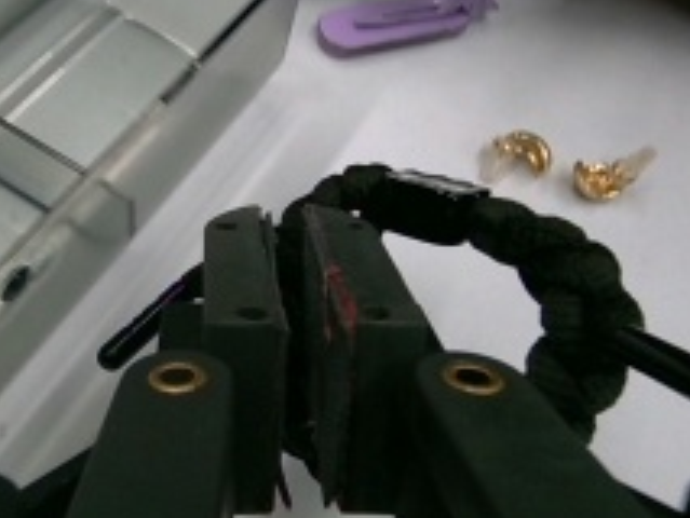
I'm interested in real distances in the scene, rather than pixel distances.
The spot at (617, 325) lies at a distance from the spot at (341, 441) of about 41 millimetres.
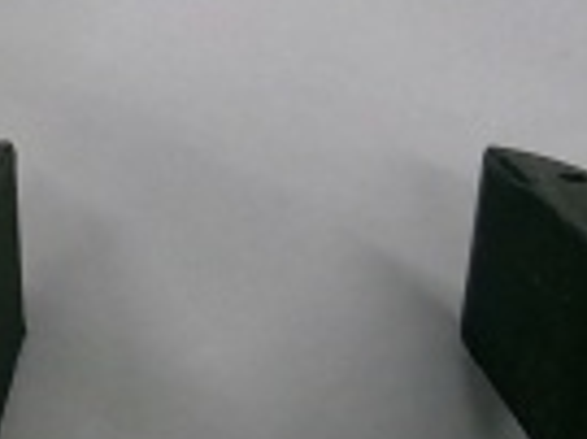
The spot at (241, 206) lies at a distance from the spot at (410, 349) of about 26 millimetres.
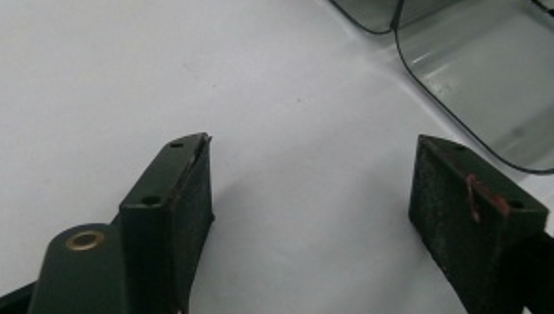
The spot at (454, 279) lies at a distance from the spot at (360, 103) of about 62 millimetres.
